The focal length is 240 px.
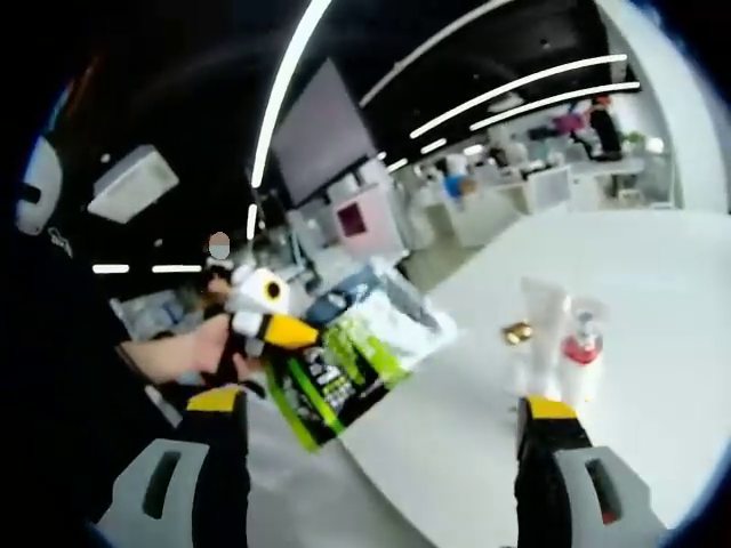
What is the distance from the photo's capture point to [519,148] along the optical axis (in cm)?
362.4

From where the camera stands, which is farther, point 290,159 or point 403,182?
point 403,182

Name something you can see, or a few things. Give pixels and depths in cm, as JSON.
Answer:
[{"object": "flat packet", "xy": [354, 360], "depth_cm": 17.8}]

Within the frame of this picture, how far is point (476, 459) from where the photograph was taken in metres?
0.23

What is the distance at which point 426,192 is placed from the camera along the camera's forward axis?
317.0 centimetres

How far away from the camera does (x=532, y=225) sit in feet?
2.82

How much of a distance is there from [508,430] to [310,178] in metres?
0.87

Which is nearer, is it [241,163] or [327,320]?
[327,320]

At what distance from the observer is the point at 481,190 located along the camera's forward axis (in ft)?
7.85

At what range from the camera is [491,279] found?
2.088 ft

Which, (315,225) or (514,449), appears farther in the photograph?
(315,225)

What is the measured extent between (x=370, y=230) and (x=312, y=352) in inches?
26.58

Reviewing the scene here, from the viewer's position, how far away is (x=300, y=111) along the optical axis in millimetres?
623

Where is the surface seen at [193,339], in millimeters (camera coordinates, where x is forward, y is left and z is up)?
(241, 242, -69)

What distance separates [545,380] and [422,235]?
357.8cm

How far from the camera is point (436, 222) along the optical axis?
11.148 feet

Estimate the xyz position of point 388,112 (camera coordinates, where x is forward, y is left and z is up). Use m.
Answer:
(3.479, -0.154, 3.075)

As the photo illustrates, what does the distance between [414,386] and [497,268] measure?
0.46 m
